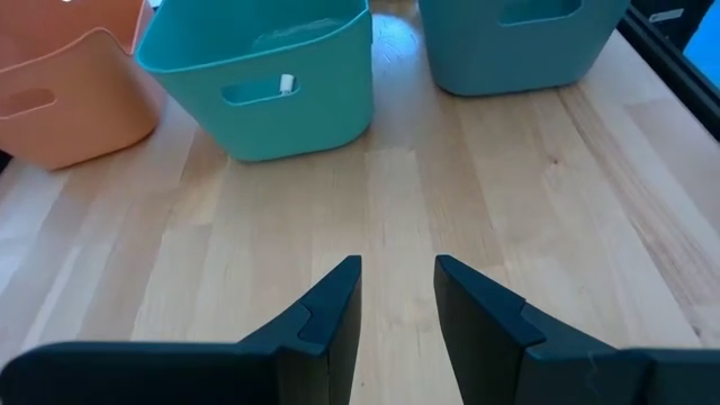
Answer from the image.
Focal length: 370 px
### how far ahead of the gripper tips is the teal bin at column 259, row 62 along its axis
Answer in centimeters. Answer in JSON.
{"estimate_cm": 17.7}

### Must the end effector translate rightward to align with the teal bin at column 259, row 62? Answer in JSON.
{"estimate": false}

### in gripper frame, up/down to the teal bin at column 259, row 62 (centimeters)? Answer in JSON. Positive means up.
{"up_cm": 6.4}

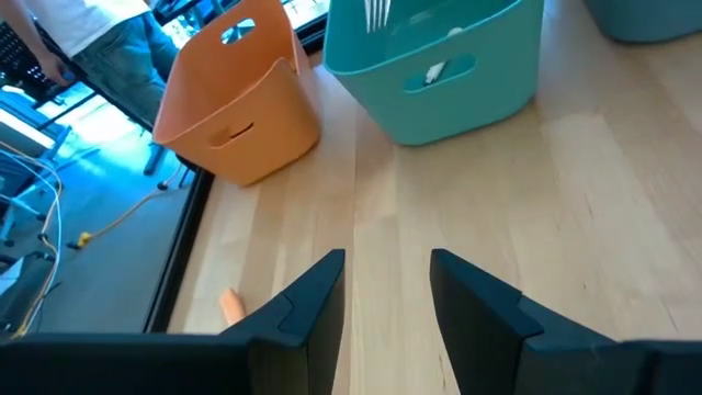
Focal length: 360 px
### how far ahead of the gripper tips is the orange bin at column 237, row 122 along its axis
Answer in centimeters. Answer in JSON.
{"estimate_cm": 30.1}

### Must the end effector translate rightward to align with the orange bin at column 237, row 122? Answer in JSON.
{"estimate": false}

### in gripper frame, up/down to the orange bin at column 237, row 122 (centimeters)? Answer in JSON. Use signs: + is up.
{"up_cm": 0.4}

